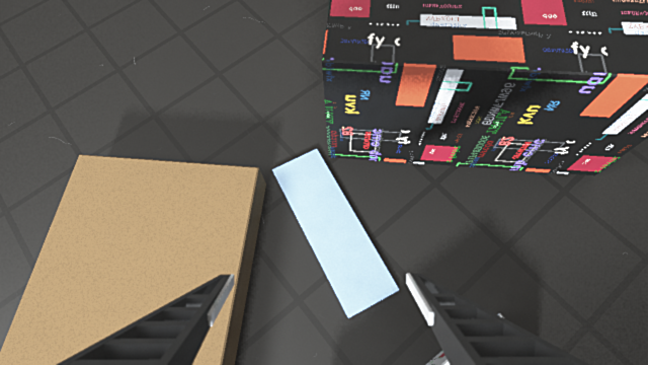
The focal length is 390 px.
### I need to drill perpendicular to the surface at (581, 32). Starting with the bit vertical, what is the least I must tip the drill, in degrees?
0°

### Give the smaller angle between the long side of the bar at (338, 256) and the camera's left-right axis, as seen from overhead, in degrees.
63°

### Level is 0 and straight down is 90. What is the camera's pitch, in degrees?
66°

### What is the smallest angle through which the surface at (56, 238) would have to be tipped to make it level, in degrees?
0°

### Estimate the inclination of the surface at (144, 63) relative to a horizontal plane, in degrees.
0°

